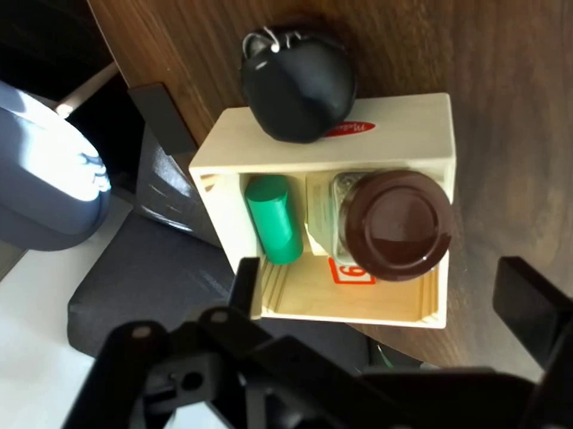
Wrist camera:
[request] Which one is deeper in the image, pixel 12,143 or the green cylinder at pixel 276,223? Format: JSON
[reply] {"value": "pixel 12,143"}
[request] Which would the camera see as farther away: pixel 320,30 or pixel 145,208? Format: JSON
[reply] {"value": "pixel 145,208"}
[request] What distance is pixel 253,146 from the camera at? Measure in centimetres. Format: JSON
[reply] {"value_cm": 22.8}
